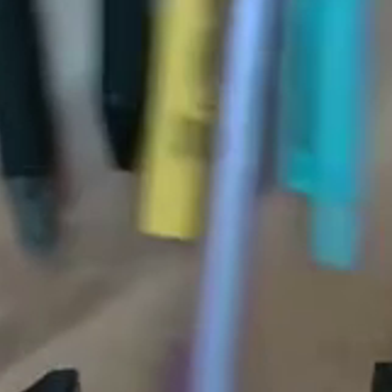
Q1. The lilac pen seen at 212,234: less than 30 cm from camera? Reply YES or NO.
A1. YES.

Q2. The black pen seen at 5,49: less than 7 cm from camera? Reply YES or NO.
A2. NO.

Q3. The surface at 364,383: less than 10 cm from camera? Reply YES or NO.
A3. NO.

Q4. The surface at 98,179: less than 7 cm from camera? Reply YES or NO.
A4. NO.

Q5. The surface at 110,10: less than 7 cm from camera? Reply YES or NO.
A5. NO.

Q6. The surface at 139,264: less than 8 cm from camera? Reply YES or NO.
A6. NO.

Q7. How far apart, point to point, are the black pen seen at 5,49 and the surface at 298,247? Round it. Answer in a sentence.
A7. From the black pen seen at 5,49 to the surface at 298,247 it is 6 cm.

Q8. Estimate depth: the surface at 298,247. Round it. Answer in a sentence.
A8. The camera depth at the surface at 298,247 is 14 cm.

